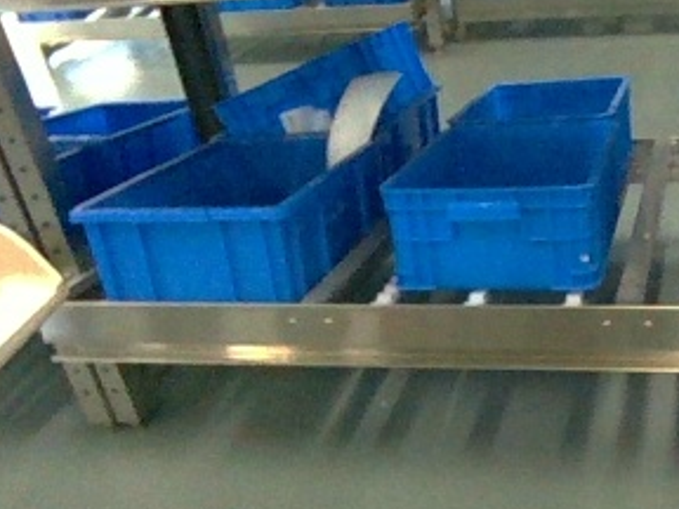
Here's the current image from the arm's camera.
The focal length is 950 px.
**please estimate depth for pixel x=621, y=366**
130.5 cm

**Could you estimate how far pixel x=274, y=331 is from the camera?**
148.2 cm

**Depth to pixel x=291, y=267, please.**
145.7 cm

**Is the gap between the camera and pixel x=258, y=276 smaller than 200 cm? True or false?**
True

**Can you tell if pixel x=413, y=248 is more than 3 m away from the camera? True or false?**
False

